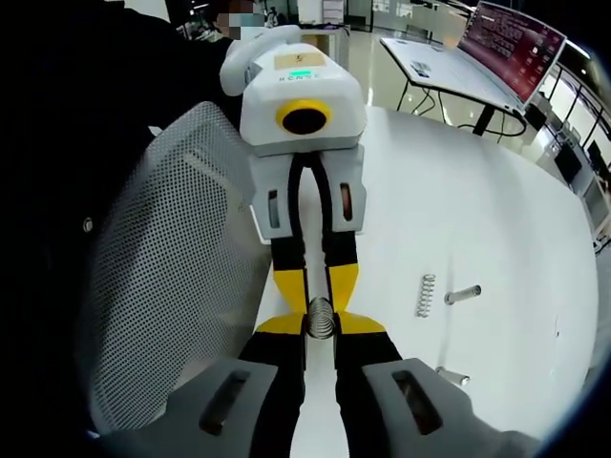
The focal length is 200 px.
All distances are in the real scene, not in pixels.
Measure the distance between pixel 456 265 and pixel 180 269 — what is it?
0.33 m

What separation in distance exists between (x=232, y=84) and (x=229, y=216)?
0.16m

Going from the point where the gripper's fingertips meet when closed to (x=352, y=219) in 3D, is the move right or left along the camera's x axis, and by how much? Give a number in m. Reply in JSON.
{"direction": "right", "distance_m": 0.023}

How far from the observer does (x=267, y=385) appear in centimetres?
4.4

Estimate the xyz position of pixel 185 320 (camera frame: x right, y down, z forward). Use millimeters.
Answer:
(-134, 100, 164)

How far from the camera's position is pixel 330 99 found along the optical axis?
78 mm

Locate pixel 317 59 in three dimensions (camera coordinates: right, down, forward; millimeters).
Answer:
(2, -81, 75)

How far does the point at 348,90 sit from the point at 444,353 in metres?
0.27

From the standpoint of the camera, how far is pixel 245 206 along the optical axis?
245 millimetres

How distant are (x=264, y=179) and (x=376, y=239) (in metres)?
0.16

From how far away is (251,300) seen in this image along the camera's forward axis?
25.8cm

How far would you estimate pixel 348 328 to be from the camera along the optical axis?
0.282ft

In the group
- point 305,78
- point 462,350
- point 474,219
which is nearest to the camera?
point 305,78

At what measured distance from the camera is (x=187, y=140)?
0.15 metres

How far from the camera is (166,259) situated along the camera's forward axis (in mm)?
152

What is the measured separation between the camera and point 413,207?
0.26 meters

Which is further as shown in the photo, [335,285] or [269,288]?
[269,288]

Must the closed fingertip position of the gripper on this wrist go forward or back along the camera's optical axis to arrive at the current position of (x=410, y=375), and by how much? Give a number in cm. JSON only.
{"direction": "back", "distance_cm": 8.0}

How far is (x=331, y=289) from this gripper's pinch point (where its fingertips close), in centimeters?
2.1

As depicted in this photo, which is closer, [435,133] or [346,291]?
[346,291]

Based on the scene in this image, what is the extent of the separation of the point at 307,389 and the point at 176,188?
0.24 m

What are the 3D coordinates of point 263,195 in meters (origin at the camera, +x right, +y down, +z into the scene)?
(-0.033, -0.020, 0.133)

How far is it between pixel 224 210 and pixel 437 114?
6.945 ft

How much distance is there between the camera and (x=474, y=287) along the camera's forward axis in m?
0.15

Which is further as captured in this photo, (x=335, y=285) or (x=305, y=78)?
(x=335, y=285)

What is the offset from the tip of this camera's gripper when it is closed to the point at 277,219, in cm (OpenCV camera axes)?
(-2.8, -6.5, 0.8)

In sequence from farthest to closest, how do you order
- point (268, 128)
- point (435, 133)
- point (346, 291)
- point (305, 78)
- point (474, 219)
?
point (435, 133) > point (474, 219) > point (346, 291) > point (268, 128) > point (305, 78)
